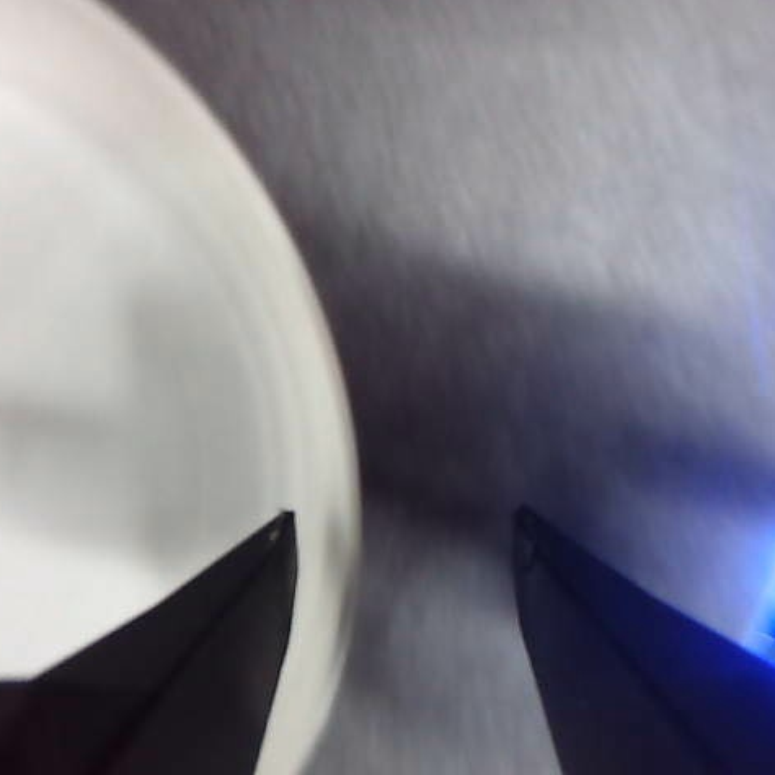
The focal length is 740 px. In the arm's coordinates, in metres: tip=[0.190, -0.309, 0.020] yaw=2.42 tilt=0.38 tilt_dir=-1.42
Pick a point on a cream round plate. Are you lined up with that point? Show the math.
Cream round plate: at (108, 387)
Going straight down, the gripper lands at: (419, 519)
Gap right in the picture ~ -0.058 m
Gap up in the picture ~ 0.025 m
Picture right, in the arm's axes = (cos(yaw), sin(yaw)) = (cos(2.42), sin(2.42)) = (-0.751, 0.661)
Picture up, in the arm's axes = (-sin(yaw), cos(yaw)) = (-0.661, -0.751)
Move = gap right * picture right + gap up * picture up = -0.058 * (-0.751, 0.661) + 0.025 * (-0.661, -0.751) = (0.027, -0.057) m
New position = tip + move = (0.190, -0.309) + (0.027, -0.057) = (0.217, -0.366) m
Distance to move = sqrt(0.027**2 + (-0.057)**2) = 0.063 m
Lined up (within 0.02 m)? 0.063 >= 0.02, so no
